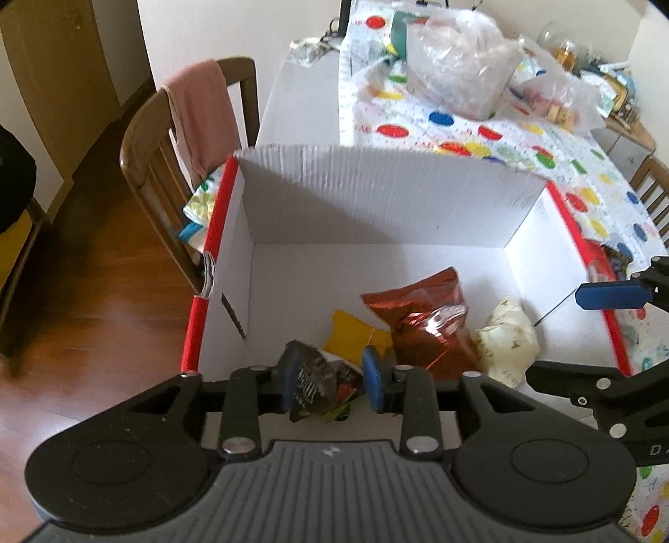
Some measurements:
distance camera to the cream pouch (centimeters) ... 19.2
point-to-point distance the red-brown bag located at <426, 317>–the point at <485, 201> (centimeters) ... 13.5
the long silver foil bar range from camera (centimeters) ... can't see any long silver foil bar
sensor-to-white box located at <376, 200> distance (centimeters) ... 25.1
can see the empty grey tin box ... no
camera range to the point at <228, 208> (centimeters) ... 18.5
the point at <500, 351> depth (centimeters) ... 19.3
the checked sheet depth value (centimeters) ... no checked sheet in this image
